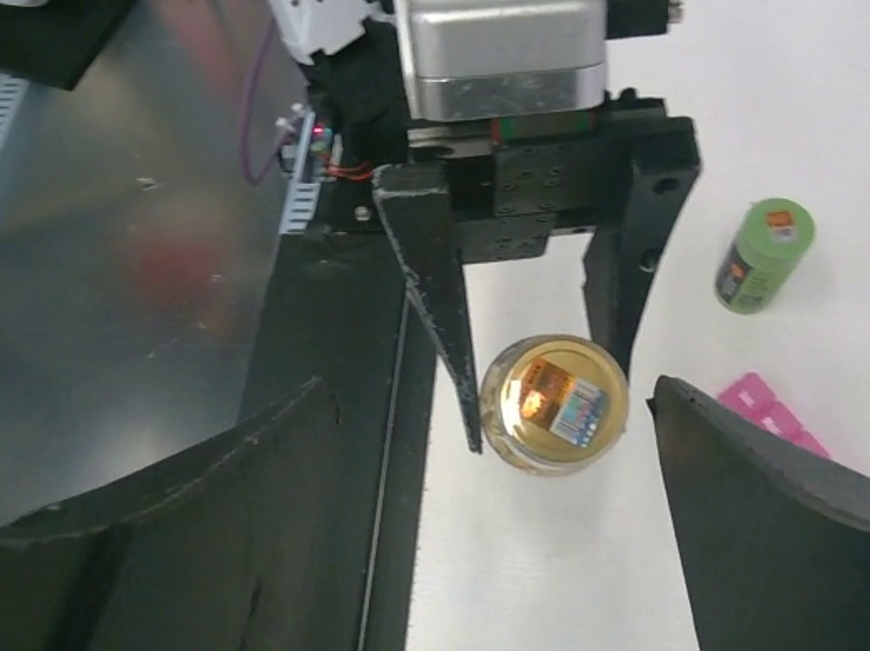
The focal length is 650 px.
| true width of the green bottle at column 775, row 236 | 0.047 m |
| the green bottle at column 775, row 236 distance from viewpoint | 0.457 m |
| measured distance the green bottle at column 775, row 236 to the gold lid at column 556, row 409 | 0.330 m |
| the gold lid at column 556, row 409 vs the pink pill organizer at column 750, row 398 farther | The pink pill organizer |
